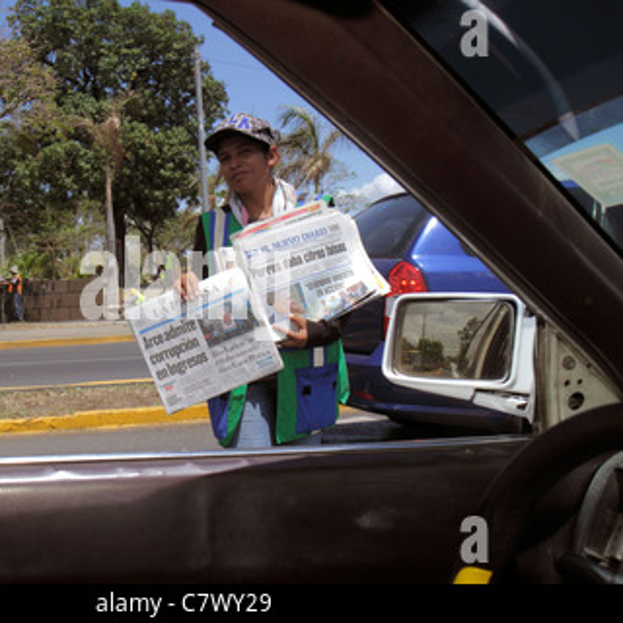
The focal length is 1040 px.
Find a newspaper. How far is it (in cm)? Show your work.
Pixel: (205, 339)
Edges: (143, 355), (269, 326)
Size in the image = √((269 − 143)² + (355 − 326)²) = 129 px
Real size ≈ 33.8 cm
Depth = focal length × real size ÷ size in the image = 1040 × 33.8 ÷ 129 = 272.5 cm
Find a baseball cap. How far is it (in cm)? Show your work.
Pixel: (242, 129)
Edges: (207, 137), (273, 129)
Size in the image = √((273 − 207)² + (137 − 129)²) = 66 px
Real size ≈ 18.5 cm
Depth = focal length × real size ÷ size in the image = 1040 × 18.5 ÷ 66 = 291.5 cm
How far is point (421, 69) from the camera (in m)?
1.999
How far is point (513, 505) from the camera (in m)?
2.150
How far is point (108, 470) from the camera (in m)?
2.384
